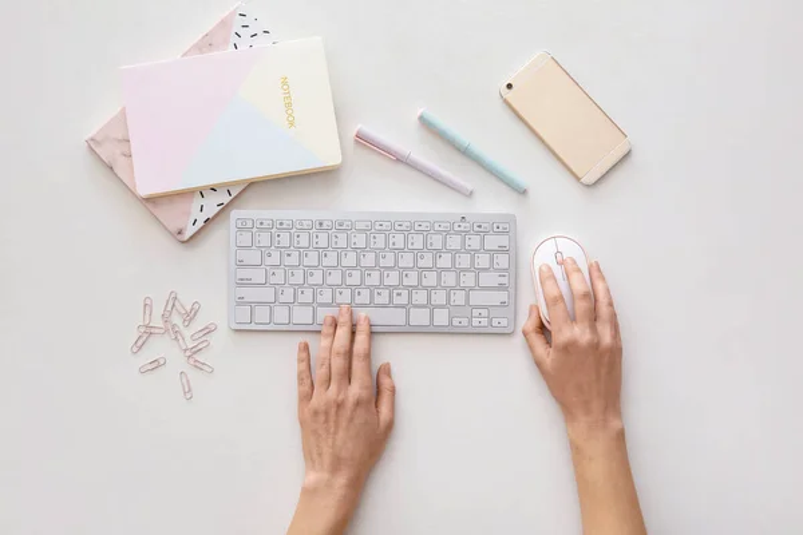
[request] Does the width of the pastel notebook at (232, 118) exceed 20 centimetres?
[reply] no
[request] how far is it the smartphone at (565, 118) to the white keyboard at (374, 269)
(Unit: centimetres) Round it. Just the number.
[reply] 25
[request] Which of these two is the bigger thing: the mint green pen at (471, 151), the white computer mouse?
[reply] mint green pen
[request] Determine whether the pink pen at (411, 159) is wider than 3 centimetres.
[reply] no
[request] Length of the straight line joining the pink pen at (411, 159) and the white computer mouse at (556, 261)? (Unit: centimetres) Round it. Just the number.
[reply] 18
